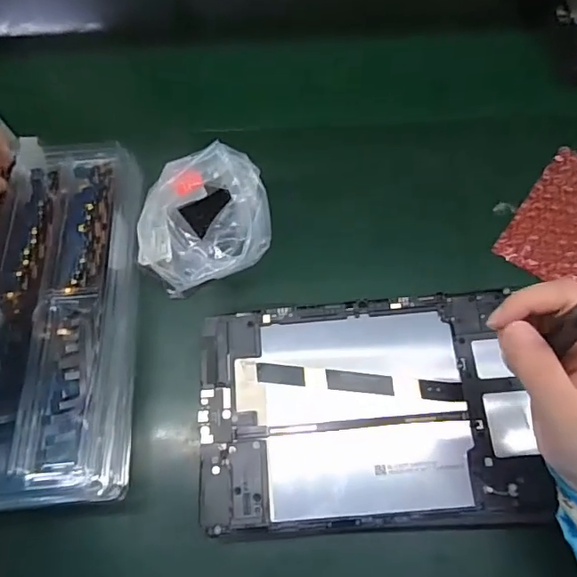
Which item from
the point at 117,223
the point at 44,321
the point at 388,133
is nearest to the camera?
the point at 44,321

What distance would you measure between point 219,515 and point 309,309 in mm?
153

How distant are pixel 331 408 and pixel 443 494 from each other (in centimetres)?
8.9

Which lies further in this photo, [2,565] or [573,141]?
[573,141]

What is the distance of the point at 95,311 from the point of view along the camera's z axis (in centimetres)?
37.2

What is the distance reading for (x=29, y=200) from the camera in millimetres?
426

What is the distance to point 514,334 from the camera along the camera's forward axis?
247 mm

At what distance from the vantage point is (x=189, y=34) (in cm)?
109.3

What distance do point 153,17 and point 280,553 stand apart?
107.4cm

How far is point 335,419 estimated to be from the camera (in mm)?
356

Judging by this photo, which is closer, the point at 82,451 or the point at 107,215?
the point at 82,451

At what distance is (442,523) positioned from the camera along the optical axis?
0.333m

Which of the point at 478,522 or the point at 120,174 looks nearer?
the point at 478,522

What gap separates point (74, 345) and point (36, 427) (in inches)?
2.33

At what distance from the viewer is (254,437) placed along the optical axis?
13.99 inches

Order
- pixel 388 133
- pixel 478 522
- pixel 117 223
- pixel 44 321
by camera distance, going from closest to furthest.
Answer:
pixel 478 522
pixel 44 321
pixel 117 223
pixel 388 133

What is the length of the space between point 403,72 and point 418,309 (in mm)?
258

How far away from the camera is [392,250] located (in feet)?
1.480

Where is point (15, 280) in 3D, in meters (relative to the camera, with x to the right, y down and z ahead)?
(-0.204, -0.006, 0.392)

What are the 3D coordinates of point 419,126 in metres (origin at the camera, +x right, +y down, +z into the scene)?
(0.125, -0.154, 0.501)

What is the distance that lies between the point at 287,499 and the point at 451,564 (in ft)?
0.373

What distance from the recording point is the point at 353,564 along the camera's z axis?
34.8cm

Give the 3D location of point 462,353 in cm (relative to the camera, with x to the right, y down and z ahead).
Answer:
(12.2, 4.5, 36.8)
